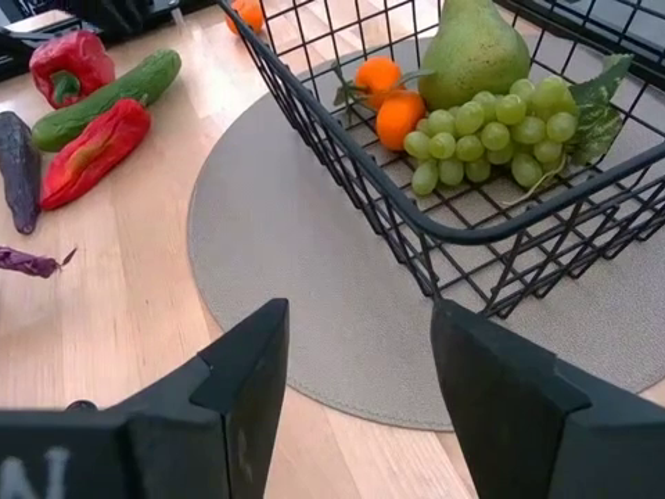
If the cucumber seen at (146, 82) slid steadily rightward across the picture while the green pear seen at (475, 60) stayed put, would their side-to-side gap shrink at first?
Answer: yes
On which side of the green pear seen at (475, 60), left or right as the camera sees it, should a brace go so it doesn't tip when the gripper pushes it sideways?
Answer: right
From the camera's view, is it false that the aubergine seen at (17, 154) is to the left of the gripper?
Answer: no
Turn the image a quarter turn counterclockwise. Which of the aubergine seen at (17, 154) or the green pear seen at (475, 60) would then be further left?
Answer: the green pear
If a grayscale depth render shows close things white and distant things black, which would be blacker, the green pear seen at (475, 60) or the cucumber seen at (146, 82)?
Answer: the cucumber
